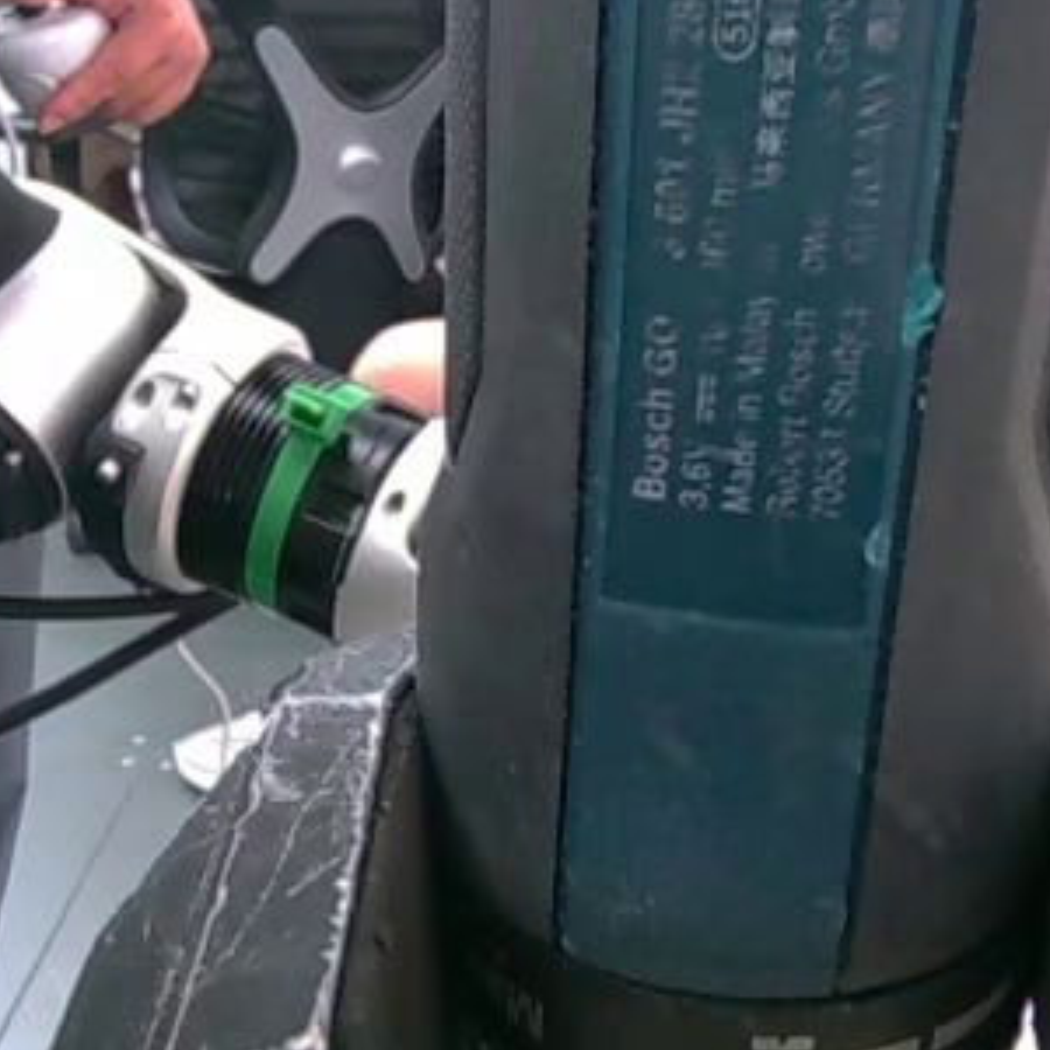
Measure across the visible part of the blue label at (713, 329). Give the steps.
True span ≈ 1.5 cm
Opposite edges: (597, 322), (925, 342)
Apparent span = √((925 − 597)² + (342 − 322)²) = 329 px
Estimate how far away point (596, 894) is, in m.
0.072
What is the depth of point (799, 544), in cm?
6.4
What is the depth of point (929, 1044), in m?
0.077
